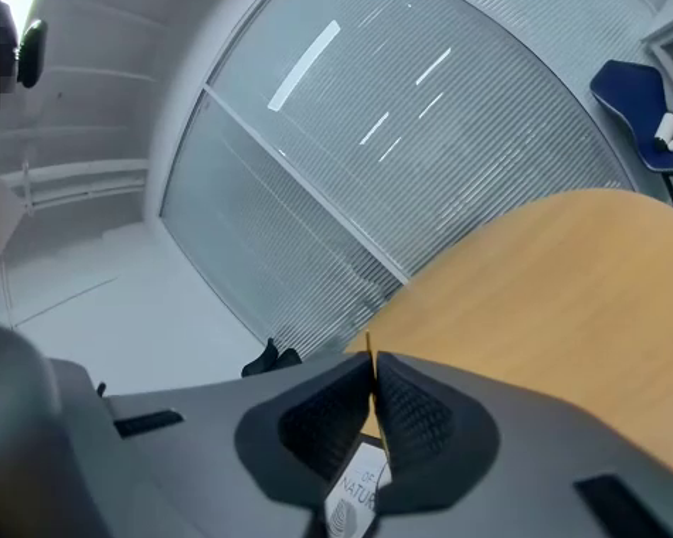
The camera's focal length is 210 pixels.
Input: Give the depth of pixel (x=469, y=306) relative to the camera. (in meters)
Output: 0.37 meters.
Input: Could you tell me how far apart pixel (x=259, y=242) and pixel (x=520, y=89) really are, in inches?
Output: 55 inches.
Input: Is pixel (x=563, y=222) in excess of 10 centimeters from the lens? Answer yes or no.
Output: Yes.
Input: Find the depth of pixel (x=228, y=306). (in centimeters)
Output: 147 centimeters.
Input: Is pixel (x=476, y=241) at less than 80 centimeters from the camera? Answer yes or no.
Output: Yes.
